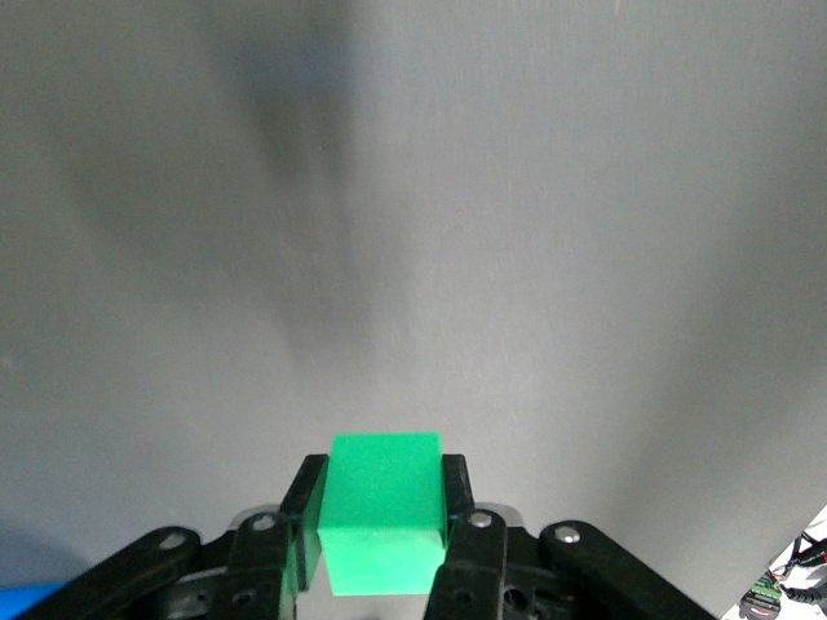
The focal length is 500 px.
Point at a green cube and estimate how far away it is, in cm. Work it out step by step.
Position in the image: (383, 504)
Endpoints: (380, 434), (384, 594)
Apparent span = √((384 − 380)² + (594 − 434)²) = 160 px
Physical span ≈ 4.5 cm
Distance = focal length × physical span / apparent span = 500 × 4.5 / 160 = 14.1 cm
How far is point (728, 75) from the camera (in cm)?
19.9
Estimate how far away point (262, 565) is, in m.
0.10
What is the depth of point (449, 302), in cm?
26.1
